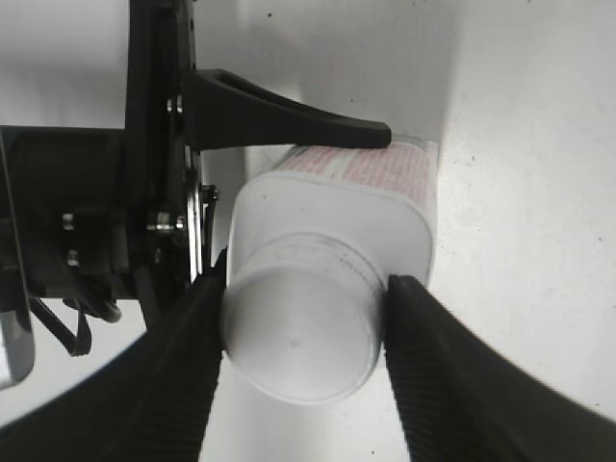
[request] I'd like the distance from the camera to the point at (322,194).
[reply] The camera is 119 millimetres from the point at (322,194).
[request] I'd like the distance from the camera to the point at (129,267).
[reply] The camera is 143 millimetres from the point at (129,267).
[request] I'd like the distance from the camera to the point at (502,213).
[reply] The camera is 201 millimetres from the point at (502,213).
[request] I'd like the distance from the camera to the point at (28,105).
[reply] The camera is 252 millimetres from the point at (28,105).
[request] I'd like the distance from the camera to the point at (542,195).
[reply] The camera is 194 millimetres from the point at (542,195).
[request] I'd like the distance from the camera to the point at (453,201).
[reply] The camera is 206 millimetres from the point at (453,201).
